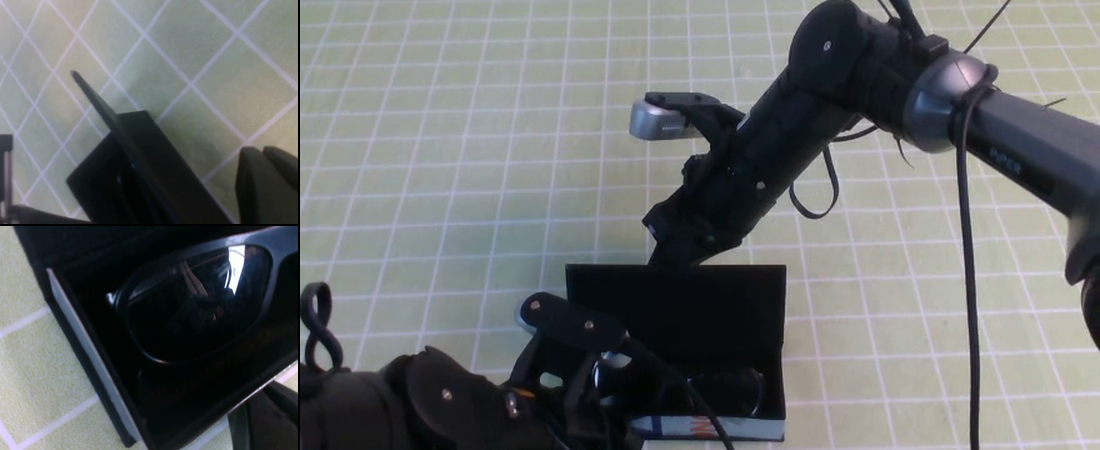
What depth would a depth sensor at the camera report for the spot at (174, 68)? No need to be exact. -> 19 cm.
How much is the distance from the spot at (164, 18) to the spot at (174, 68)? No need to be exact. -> Somewhere around 3 cm.
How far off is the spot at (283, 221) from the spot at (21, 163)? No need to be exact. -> Around 26 cm.
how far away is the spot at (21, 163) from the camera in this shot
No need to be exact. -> Roughly 28 cm.
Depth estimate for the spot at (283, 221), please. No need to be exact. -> Its depth is about 7 cm.
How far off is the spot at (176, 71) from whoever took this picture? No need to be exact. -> The spot at (176, 71) sits about 19 cm away.
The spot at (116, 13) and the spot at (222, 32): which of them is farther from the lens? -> That's the spot at (116, 13).
